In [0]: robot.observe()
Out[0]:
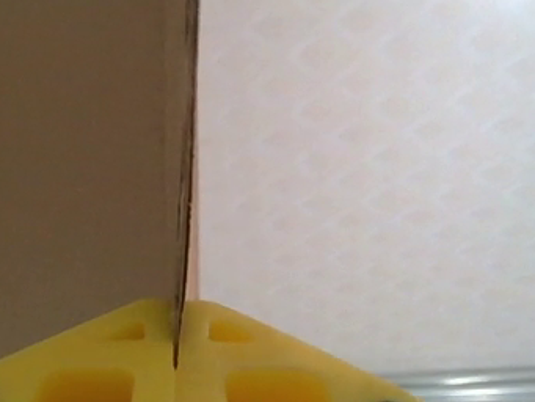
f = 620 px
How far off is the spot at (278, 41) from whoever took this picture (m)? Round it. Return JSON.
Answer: {"value_m": 0.53}
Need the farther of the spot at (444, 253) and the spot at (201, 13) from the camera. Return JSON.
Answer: {"value": "spot at (444, 253)"}
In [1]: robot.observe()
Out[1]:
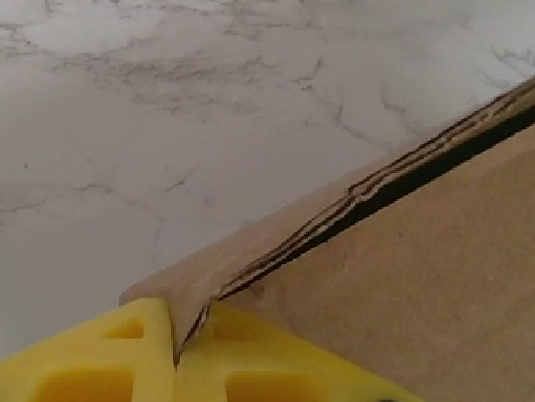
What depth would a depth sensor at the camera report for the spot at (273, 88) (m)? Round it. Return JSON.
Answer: {"value_m": 0.36}
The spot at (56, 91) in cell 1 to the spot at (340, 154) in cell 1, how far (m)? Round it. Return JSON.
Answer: {"value_m": 0.16}
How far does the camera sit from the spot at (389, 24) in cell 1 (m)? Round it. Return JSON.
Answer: {"value_m": 0.41}
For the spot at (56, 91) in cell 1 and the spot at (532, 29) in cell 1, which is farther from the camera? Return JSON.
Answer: {"value": "spot at (532, 29) in cell 1"}
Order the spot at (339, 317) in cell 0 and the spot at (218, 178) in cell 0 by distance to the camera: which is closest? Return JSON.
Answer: {"value": "spot at (218, 178) in cell 0"}
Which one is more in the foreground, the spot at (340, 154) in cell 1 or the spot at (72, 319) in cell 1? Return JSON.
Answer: {"value": "spot at (72, 319) in cell 1"}
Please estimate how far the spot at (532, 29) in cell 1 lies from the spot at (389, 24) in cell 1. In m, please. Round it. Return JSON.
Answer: {"value_m": 0.11}
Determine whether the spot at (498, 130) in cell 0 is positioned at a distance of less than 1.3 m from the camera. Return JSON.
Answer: {"value": true}
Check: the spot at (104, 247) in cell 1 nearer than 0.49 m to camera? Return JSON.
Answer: {"value": true}
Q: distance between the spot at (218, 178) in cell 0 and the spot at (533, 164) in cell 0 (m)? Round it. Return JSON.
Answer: {"value_m": 0.31}
